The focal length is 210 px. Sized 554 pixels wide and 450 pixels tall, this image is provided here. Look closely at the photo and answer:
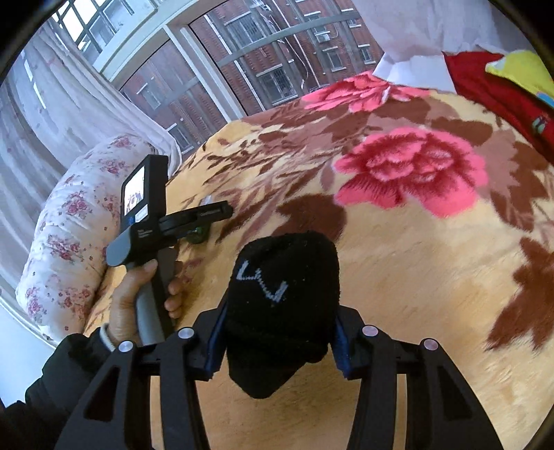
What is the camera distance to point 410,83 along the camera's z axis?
287 mm

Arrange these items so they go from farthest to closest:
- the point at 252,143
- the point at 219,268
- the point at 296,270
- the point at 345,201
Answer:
the point at 252,143
the point at 219,268
the point at 345,201
the point at 296,270

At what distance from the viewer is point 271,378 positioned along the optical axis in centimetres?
8.7

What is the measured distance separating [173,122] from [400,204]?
791mm

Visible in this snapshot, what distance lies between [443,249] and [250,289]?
0.159 meters

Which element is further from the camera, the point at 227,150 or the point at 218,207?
the point at 227,150

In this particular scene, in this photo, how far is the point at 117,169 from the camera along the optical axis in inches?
18.02

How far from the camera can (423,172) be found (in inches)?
7.59

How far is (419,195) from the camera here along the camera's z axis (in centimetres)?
18.2

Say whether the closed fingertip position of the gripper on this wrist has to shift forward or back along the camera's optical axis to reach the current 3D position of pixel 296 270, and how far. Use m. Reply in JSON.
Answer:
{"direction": "back", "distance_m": 0.045}

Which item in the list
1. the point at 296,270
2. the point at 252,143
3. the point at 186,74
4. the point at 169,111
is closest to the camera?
the point at 296,270

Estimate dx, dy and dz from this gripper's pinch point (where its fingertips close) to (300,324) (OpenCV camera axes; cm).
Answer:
(0.7, -0.3, -4.9)

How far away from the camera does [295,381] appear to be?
0.118 metres

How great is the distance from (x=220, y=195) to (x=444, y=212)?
32.0 centimetres

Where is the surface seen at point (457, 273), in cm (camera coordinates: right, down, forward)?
(13.4, 2.5, 11.8)

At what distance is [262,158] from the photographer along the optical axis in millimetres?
373

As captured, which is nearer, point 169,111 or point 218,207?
point 218,207

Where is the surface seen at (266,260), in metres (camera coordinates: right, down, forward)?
(-0.005, 0.008, 0.087)

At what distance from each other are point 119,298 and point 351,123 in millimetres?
416

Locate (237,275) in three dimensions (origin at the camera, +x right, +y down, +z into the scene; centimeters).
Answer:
(-1.8, 1.4, 8.6)

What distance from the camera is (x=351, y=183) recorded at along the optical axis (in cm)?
23.3

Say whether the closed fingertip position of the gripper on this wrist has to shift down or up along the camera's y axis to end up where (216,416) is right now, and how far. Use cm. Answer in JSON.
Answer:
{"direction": "down", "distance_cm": 9.4}

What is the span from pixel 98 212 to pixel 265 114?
508 mm

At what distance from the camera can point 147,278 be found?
0.579 feet

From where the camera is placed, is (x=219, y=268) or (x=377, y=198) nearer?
(x=377, y=198)

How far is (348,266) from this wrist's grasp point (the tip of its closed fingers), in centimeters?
7.7

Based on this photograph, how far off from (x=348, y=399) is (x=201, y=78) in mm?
673
